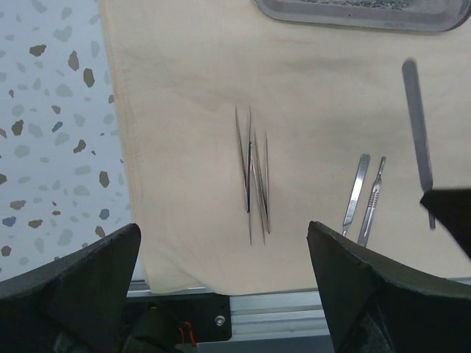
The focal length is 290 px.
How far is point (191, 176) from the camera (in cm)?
35.1
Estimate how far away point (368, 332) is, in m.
0.083
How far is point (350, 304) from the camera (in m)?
0.095
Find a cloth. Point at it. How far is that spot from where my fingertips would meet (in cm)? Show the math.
Where the fingertips would meet: at (224, 226), depth ≈ 14.8 cm
Cloth: at (322, 87), depth ≈ 33.2 cm
Ahead = object depth - fingertip depth = 33.2 - 14.8 = 18.4 cm
Right of the fingertips ≈ 10.4 cm
Down from the fingertips ≈ -13.0 cm
Distance = √(ahead² + right² + down²) = √(18.4² + 10.4² + (-13.0)²) = 24.8 cm
